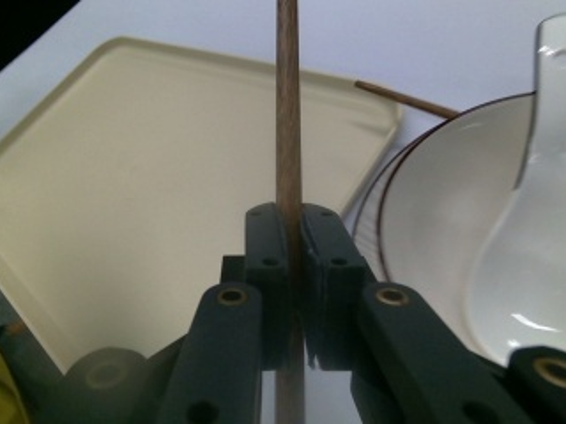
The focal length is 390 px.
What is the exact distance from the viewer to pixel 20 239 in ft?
1.02

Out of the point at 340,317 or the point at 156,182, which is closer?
the point at 340,317

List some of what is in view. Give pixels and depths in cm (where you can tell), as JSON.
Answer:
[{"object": "cream tray", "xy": [117, 151], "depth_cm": 33.4}, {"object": "white spoon", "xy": [538, 219], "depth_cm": 15.2}, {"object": "white bowl", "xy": [446, 186], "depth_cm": 16.3}, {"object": "brown chopstick", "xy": [287, 106]}]

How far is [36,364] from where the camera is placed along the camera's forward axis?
0.33 m

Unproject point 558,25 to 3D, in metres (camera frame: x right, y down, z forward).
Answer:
(0.103, -0.070, 0.151)

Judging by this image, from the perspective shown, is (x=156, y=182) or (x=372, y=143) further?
(x=156, y=182)

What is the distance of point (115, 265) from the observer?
0.864 feet

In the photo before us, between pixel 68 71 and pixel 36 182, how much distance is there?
0.18 meters

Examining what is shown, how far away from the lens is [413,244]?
0.15 metres

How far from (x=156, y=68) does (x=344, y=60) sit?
0.20 meters

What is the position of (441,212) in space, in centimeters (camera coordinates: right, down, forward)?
(6.5, 0.0, 16.3)

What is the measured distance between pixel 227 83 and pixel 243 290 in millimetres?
294

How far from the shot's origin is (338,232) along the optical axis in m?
0.09

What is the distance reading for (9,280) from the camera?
0.914 ft

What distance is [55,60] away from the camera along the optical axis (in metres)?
0.49

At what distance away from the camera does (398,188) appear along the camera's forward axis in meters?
0.15

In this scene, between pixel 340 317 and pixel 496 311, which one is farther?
pixel 496 311

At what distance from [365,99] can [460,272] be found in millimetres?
152
